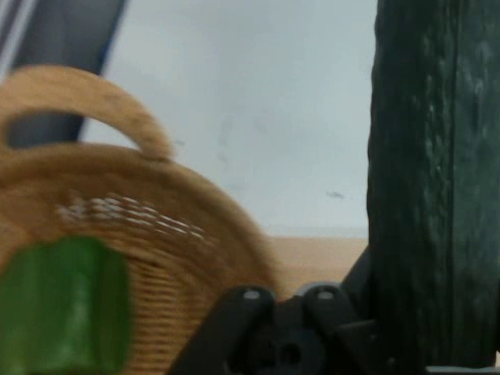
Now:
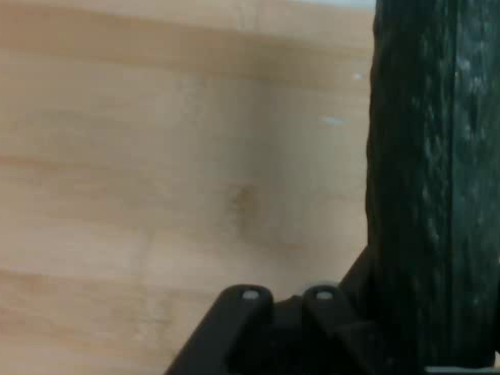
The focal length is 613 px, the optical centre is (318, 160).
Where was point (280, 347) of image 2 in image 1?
moved
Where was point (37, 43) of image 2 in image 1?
hidden
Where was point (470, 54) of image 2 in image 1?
moved
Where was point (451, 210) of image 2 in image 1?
moved
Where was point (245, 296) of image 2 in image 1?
on the gripper
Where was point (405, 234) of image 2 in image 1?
moved
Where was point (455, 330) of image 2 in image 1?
moved
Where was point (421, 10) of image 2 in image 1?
moved
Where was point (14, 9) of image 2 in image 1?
hidden
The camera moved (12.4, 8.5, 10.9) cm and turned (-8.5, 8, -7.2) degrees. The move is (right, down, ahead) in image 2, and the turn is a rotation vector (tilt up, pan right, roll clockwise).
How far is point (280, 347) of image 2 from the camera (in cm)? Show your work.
Same point in image 1: it moved, so can't triangulate
Depth ≈ 13.4 cm
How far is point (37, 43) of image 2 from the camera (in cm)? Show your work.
Same point in image 1: hidden, so can't triangulate
Depth ≈ 27.7 cm
